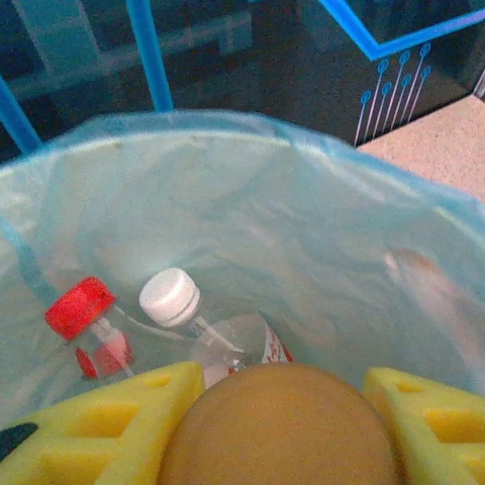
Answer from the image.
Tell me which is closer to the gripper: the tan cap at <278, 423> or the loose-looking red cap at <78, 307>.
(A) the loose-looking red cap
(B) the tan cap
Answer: B
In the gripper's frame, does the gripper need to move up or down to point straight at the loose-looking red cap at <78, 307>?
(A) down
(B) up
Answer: A
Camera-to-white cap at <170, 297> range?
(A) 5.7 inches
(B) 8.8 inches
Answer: B
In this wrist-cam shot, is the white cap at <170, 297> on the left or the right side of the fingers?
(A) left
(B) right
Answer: A
